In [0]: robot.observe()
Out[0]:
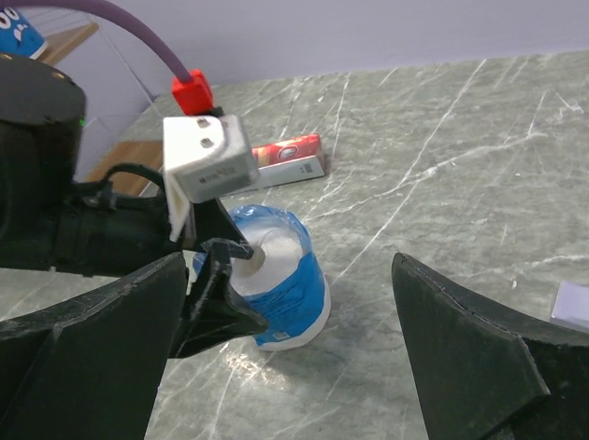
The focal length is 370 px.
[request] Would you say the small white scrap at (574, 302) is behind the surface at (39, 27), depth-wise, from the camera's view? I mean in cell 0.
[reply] no
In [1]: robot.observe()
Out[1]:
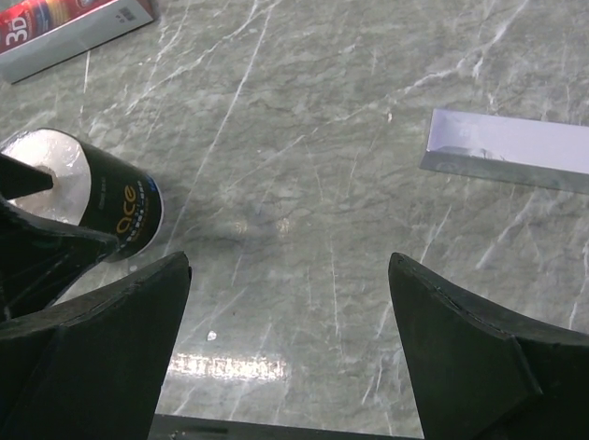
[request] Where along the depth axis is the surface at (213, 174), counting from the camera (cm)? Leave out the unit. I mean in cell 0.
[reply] 19
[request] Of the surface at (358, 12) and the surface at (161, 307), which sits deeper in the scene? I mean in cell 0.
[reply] surface at (358, 12)
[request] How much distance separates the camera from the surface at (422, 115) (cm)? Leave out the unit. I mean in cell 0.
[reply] 57
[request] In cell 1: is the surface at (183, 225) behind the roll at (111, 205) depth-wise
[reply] yes
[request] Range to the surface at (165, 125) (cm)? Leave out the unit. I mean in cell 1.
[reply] 39
